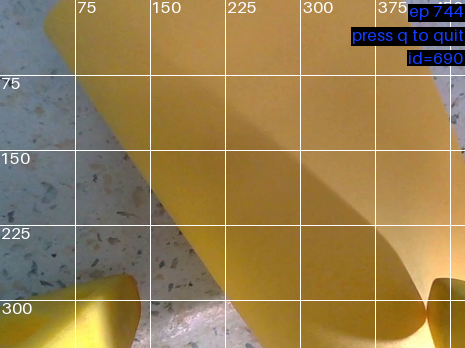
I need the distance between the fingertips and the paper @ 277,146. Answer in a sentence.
It's 1.5 inches.
